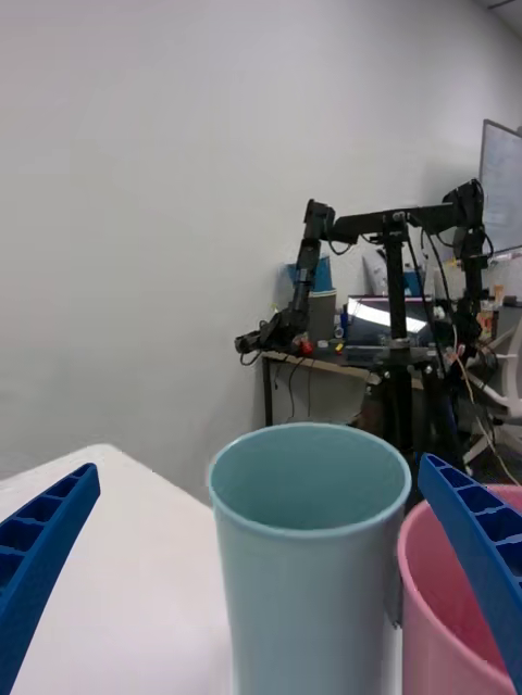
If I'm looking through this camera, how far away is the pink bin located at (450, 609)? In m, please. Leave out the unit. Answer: 0.32
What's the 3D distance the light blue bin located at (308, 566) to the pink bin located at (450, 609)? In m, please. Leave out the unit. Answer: 0.13
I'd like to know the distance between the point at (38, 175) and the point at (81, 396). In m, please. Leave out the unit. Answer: 0.70
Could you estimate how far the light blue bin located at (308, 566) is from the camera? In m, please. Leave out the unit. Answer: 0.28
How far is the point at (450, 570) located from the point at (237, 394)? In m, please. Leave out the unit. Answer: 1.63
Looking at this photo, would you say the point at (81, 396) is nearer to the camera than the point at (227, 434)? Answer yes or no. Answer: Yes
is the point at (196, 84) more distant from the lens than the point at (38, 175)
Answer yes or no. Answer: Yes
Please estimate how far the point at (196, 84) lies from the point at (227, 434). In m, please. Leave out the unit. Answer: 1.42
